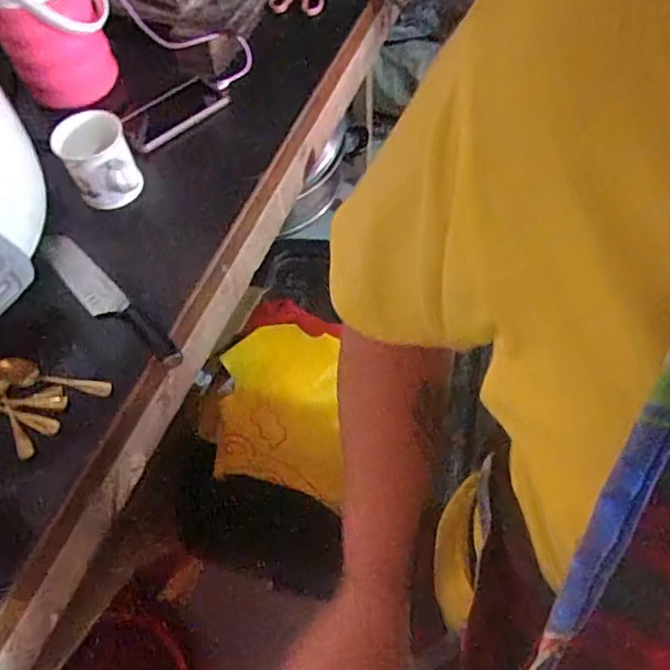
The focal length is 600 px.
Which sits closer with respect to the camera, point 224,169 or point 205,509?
point 205,509

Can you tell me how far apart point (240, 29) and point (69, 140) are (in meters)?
0.32

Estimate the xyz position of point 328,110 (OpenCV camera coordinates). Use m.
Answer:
(-0.010, -0.371, 0.986)

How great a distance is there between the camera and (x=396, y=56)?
1644 mm

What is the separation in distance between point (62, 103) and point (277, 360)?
0.53 metres

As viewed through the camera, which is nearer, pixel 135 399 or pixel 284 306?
pixel 135 399

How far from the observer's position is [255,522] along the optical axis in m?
0.93

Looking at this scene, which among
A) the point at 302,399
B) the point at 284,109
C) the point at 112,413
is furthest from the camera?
the point at 284,109

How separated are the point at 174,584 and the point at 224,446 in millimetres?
267

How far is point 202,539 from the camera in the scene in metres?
0.91

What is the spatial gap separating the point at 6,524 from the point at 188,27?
2.474 ft

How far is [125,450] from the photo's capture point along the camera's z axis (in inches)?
28.21

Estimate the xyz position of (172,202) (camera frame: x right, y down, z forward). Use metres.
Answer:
(-0.280, -0.228, 1.032)

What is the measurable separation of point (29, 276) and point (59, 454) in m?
0.21

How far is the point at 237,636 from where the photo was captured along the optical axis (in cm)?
94.4

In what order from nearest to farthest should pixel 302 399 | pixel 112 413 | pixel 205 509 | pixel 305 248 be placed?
pixel 112 413, pixel 302 399, pixel 205 509, pixel 305 248

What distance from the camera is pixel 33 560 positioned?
2.158 ft

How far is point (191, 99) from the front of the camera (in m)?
0.93

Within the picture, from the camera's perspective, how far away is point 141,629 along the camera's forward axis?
2.926 feet

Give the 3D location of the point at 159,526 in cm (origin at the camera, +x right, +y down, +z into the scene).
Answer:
(-25.9, 28.4, 88.6)

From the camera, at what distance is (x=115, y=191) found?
793 mm

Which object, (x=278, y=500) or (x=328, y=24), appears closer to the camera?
(x=278, y=500)

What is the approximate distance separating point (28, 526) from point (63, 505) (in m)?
0.04
